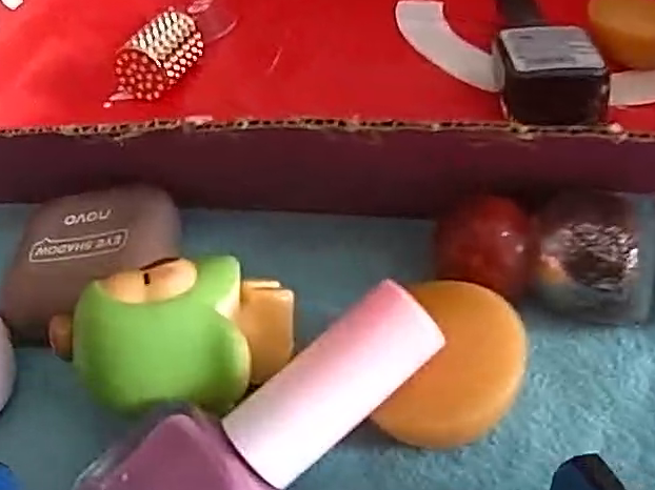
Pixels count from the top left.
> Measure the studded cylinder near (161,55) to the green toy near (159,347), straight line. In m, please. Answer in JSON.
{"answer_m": 0.148}
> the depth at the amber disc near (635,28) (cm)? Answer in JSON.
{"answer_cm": 19.2}
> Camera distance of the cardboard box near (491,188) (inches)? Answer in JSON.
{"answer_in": 5.8}
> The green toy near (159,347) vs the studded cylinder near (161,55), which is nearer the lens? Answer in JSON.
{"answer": "green toy"}
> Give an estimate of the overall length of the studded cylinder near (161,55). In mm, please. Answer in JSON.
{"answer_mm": 40}
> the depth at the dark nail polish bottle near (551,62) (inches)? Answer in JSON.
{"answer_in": 6.9}
